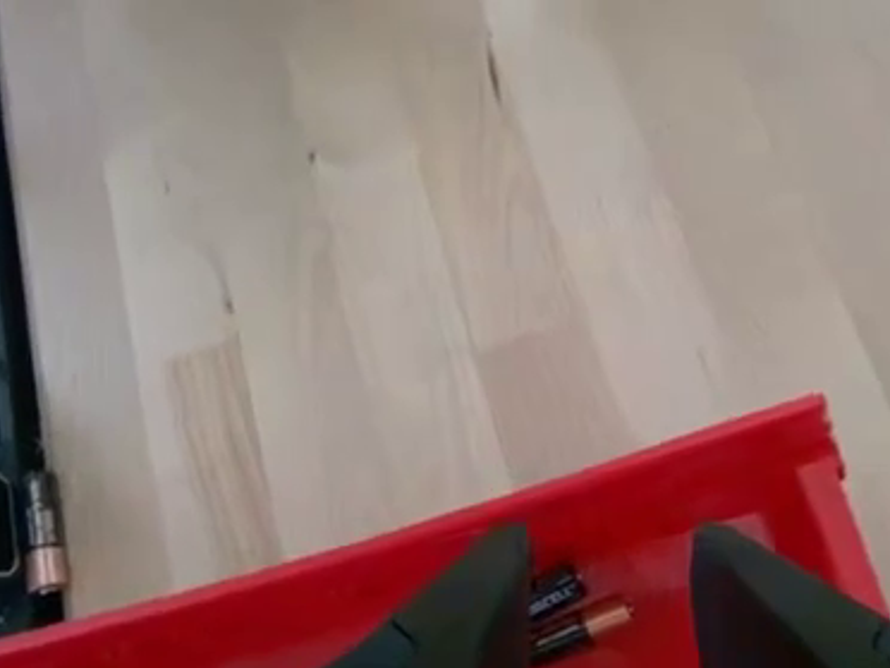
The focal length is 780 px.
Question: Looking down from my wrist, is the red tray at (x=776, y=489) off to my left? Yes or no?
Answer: no

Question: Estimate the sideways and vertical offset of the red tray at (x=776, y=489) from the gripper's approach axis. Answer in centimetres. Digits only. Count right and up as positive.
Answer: 6.5, -5.0

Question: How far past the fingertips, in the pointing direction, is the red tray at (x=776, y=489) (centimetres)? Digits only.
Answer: 13.2

